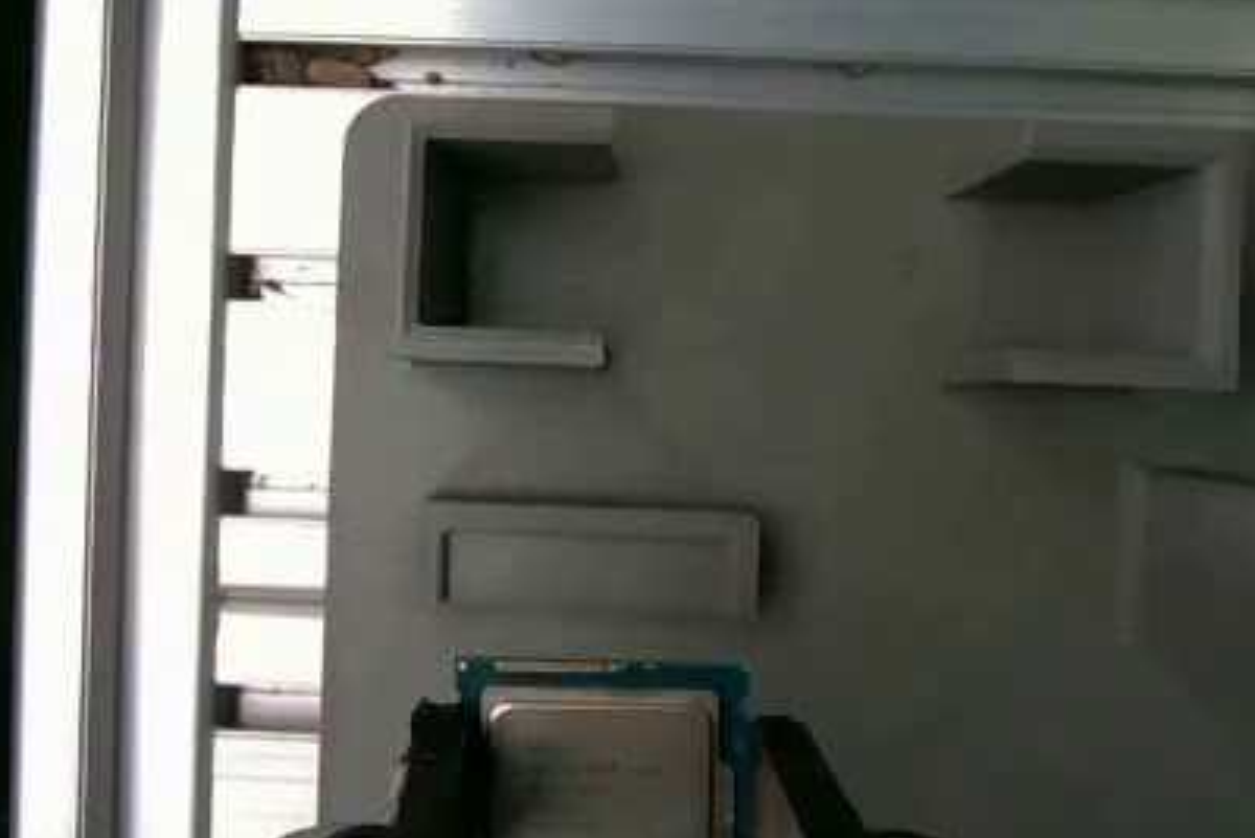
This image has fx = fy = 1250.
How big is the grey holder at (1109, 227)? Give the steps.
Physical size ≈ 3.8 cm
Edges: (1089, 384), (1098, 130)
Size in pixels = √((1098 - 1089)² + (384 - 130)²) = 254 px
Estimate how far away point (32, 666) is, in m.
0.229
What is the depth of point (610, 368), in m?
0.222
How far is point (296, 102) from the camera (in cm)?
23.0
